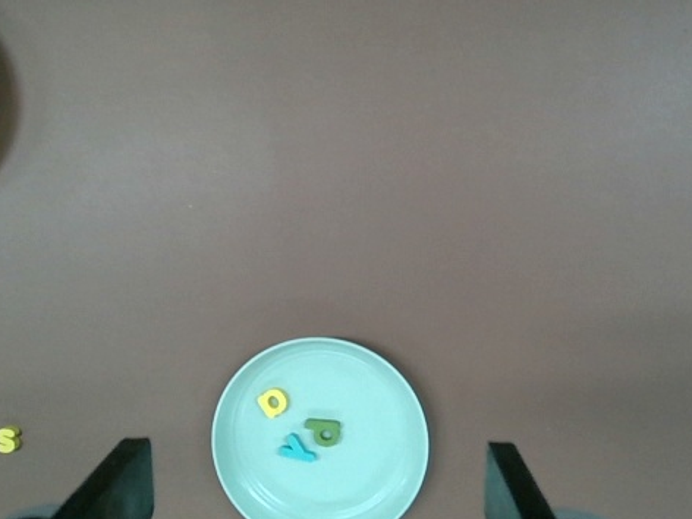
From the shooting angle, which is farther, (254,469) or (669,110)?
(254,469)

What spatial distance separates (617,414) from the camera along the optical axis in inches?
20.02

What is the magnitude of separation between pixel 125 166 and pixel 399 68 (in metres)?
0.274

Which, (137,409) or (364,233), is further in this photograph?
(137,409)

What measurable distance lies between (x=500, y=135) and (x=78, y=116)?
0.397 m

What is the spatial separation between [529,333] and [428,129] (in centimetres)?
20.6

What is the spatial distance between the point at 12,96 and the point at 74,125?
69 millimetres

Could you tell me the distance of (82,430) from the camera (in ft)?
1.865

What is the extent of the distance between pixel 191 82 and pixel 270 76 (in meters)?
0.075

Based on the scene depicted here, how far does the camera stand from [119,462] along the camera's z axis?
13.6 centimetres

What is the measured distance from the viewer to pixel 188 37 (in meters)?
0.526

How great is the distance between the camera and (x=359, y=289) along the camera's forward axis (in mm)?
527

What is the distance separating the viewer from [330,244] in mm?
527

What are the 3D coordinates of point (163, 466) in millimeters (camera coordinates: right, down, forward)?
(-179, 203, 562)

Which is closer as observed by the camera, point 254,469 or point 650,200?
point 650,200

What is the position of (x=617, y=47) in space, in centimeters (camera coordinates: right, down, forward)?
(23.9, -18.6, 48.5)

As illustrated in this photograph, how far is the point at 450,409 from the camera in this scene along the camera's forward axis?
1.723ft

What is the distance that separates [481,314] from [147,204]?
1.083ft

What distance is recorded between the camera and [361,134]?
0.516 metres

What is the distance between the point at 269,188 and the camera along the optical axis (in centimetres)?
52.9

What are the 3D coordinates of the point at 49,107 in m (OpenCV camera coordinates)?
(-0.285, -0.146, 0.546)
